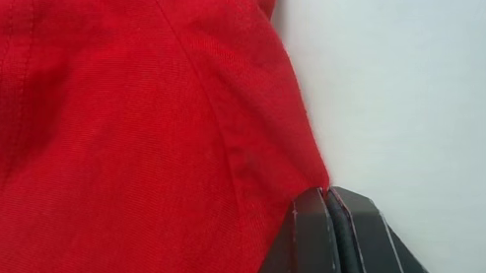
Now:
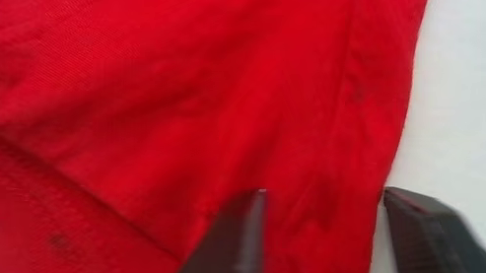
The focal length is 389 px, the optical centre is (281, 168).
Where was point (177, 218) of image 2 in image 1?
out of view
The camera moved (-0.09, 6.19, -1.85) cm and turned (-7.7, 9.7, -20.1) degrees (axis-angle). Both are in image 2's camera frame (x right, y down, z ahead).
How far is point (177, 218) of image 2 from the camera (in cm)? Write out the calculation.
Same point in image 1: out of view, so can't triangulate
Estimated depth ~ 9.0 cm
